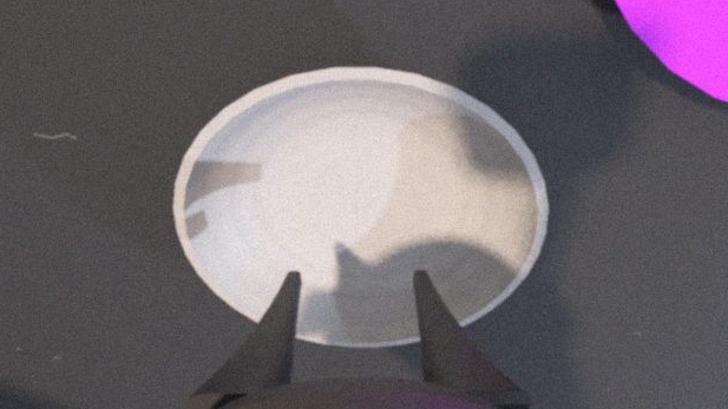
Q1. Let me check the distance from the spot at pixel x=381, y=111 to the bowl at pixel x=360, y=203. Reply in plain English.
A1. The distance separating the spot at pixel x=381, y=111 and the bowl at pixel x=360, y=203 is roughly 4.0 cm.

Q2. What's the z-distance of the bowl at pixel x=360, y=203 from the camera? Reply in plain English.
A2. The depth of the bowl at pixel x=360, y=203 is 15.9 cm.

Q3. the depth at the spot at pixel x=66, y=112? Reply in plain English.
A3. The camera's distance to the spot at pixel x=66, y=112 comes out to 14.3 cm.

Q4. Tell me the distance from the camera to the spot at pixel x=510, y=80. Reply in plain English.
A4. Looking through the camera, the spot at pixel x=510, y=80 is about 13.3 cm away.

